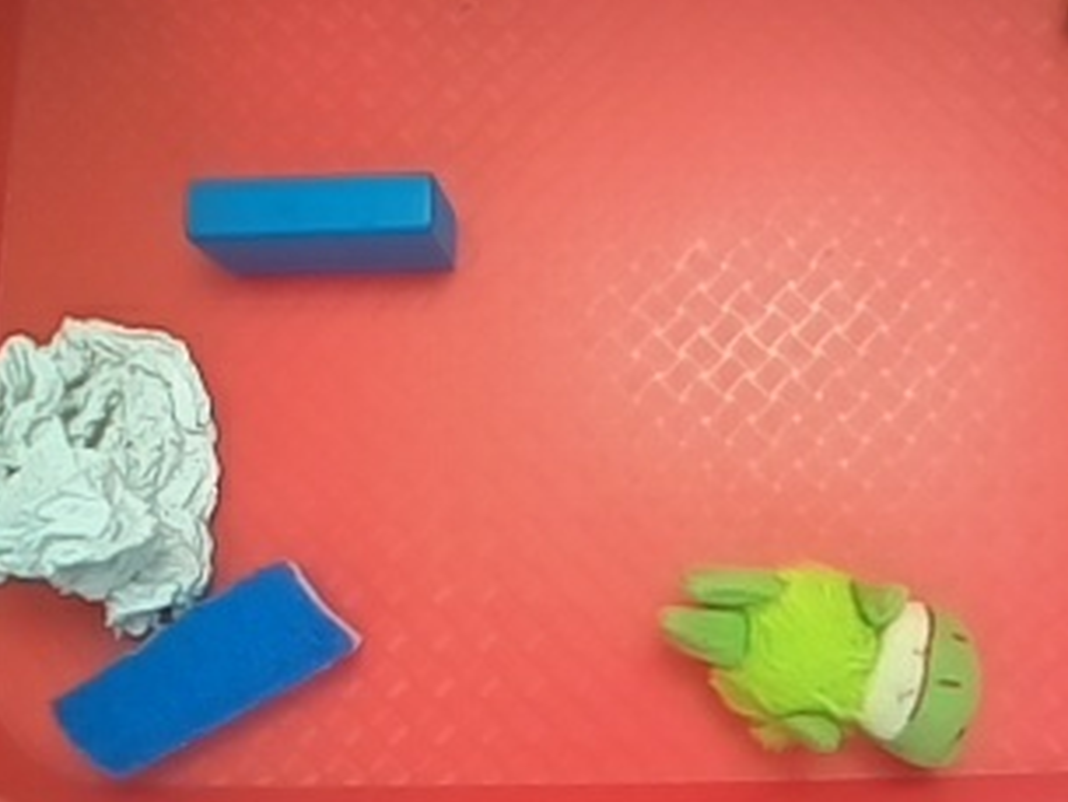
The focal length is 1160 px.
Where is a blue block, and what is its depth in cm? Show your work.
Pixel: (260, 639)
Edges: (73, 740), (321, 604)
Span in pixels = √((321 - 73)² + (740 - 604)²) = 283 px
True span ≈ 6.9 cm
Depth = focal length × true span / span in pixels = 1160 × 6.9 / 283 = 28.3 cm
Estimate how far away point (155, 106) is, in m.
0.305
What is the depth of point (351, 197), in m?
0.269
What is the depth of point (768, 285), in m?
0.300
